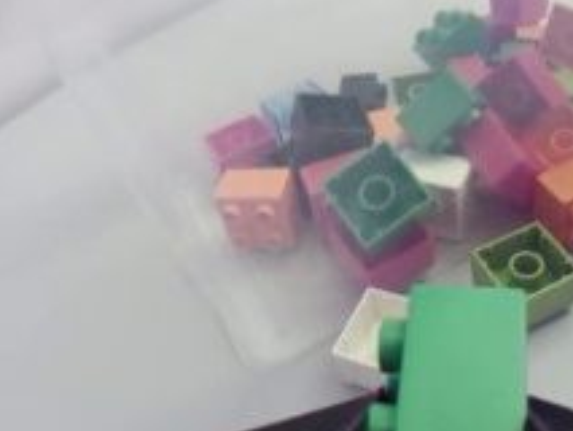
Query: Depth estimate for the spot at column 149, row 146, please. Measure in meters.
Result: 0.160
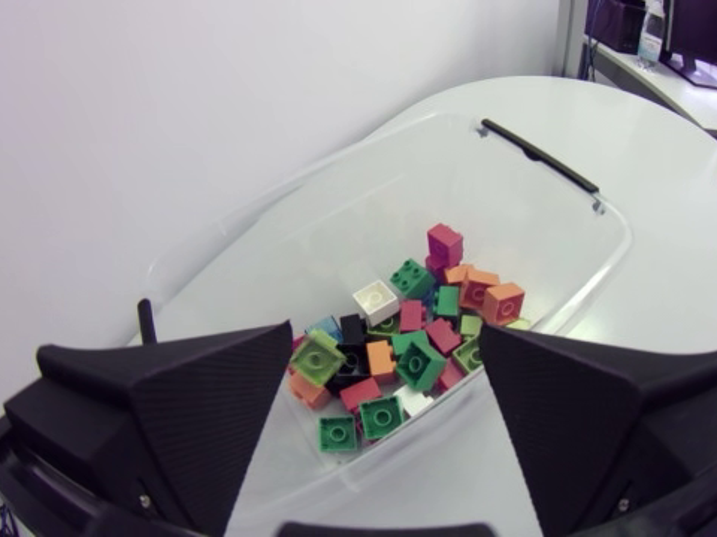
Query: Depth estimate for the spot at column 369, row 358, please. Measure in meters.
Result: 0.291
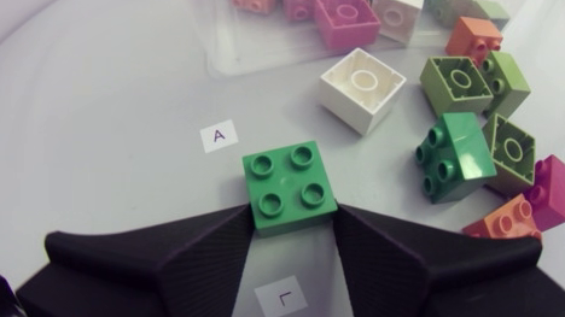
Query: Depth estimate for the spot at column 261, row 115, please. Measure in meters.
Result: 0.144
